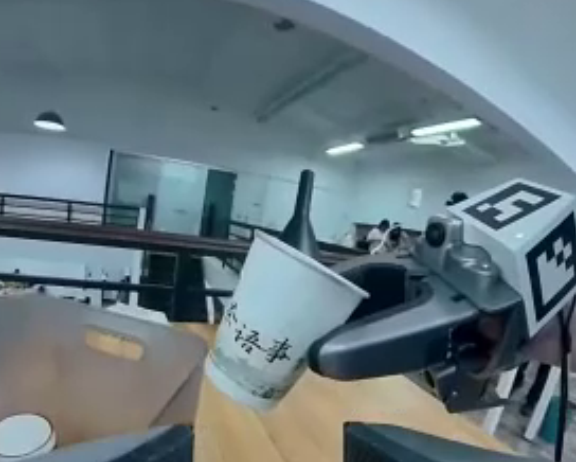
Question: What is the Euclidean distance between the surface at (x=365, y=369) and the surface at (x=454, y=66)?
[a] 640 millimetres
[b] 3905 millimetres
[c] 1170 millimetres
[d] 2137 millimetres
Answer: [d] 2137 millimetres

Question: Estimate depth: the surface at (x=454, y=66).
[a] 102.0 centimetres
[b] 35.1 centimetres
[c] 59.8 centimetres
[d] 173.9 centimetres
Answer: [d] 173.9 centimetres

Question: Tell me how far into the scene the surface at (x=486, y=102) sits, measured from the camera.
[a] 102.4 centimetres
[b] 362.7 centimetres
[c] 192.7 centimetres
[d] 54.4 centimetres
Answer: [c] 192.7 centimetres

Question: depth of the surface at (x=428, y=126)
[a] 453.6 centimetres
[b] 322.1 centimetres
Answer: [a] 453.6 centimetres

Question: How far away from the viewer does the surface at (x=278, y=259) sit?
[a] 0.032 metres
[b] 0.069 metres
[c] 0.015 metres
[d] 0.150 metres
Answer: [d] 0.150 metres

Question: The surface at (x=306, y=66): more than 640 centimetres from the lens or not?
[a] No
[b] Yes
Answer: [a] No

